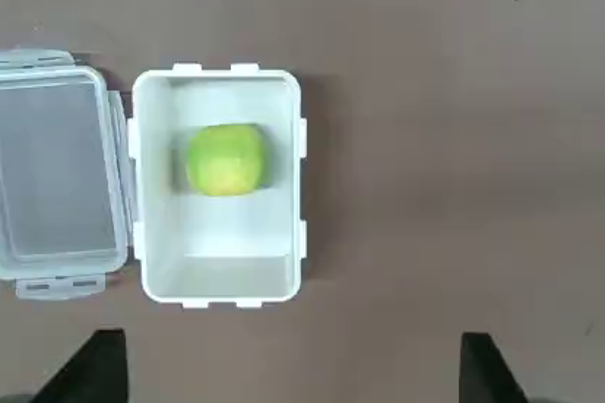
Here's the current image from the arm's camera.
> Measure the gap from the fingertips to the white plastic box located at column 222, row 281.
Options: 43.9 centimetres | 9.1 centimetres | 20.0 centimetres | 96.5 centimetres
43.9 centimetres
> how far sideways is the apple located at column 225, row 159 from the tool tip
Options: right: 9.1 centimetres | left: 9.1 centimetres
left: 9.1 centimetres
> Estimate how much forward motion is left before the fingertips come level with the apple located at column 225, row 159.
Options: 72.0 centimetres | 36.7 centimetres
36.7 centimetres
